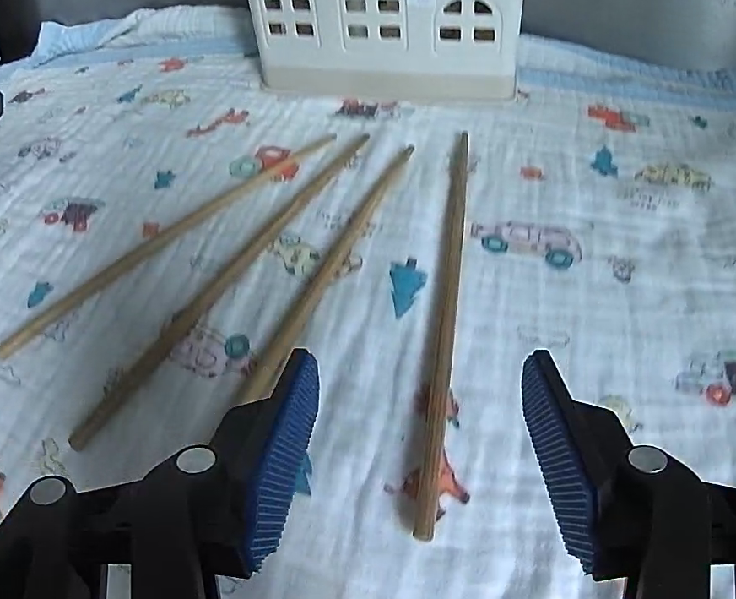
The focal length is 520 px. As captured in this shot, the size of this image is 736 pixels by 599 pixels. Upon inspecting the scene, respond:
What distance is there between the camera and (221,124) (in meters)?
0.342

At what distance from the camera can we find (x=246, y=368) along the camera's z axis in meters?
0.215

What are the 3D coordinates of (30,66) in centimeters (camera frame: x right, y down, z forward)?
(-41.6, -25.9, 48.3)

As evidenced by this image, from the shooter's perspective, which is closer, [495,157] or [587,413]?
[587,413]

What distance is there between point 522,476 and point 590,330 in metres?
0.075

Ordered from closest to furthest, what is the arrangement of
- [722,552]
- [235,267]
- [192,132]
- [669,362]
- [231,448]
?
[722,552], [231,448], [669,362], [235,267], [192,132]

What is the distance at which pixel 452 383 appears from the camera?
0.667 feet

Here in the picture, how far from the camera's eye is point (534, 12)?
0.384 metres

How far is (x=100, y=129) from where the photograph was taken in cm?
35.9

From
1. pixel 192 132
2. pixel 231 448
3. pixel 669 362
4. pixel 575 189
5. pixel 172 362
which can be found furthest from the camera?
pixel 192 132

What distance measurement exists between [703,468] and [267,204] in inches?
9.82

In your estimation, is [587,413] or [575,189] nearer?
[587,413]

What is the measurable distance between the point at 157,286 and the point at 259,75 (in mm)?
226

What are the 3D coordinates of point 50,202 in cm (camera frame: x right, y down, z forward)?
(-21.9, -5.8, 30.4)

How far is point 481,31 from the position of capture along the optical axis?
0.972 ft

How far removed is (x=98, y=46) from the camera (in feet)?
1.573

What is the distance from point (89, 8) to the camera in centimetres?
48.5

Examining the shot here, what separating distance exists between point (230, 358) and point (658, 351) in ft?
0.606

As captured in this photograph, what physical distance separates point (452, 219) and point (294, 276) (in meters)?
0.085

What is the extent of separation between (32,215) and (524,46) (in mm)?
402

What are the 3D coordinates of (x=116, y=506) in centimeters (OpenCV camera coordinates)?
(-4.3, 3.6, 7.7)

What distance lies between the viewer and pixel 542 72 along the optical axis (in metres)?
0.366

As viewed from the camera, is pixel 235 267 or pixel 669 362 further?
pixel 235 267
